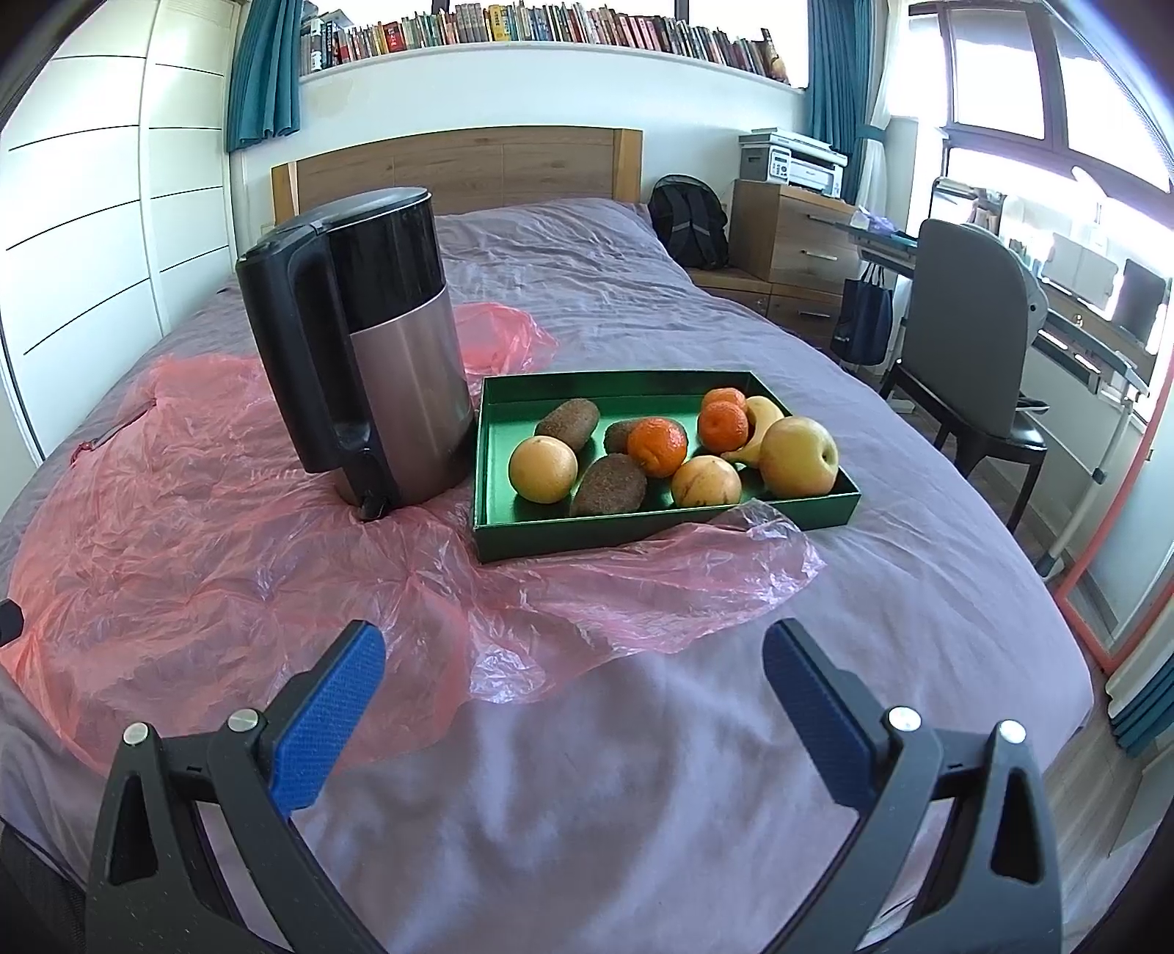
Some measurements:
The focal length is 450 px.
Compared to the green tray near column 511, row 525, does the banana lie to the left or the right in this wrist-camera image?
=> right
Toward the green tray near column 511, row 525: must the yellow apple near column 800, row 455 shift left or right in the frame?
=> left
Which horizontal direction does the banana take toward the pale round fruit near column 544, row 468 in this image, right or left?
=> left
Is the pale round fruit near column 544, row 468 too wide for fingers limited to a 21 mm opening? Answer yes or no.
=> yes
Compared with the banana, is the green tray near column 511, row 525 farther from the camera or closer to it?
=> closer
